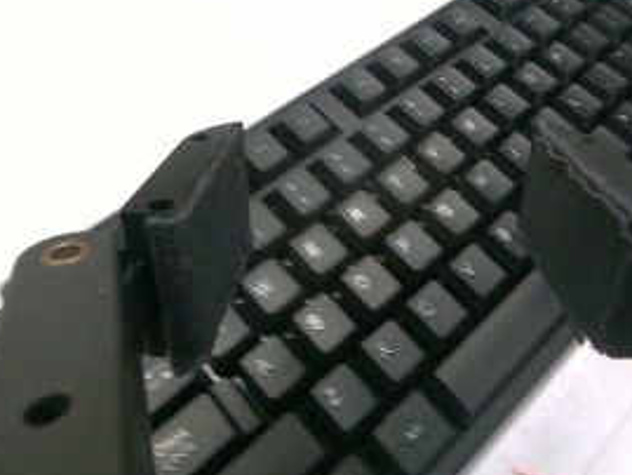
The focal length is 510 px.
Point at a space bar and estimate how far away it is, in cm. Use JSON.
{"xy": [503, 342], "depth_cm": 15.1}
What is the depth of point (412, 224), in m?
0.166
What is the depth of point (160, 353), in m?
0.085
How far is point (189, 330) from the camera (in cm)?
8.3
